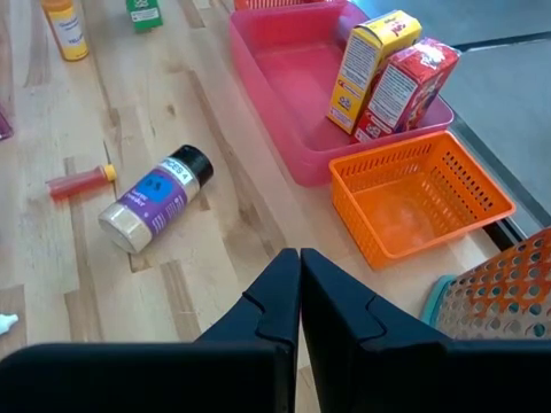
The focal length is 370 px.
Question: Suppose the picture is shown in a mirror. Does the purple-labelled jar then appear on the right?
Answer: yes

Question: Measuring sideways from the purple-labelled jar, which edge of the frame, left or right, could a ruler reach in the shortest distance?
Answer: left

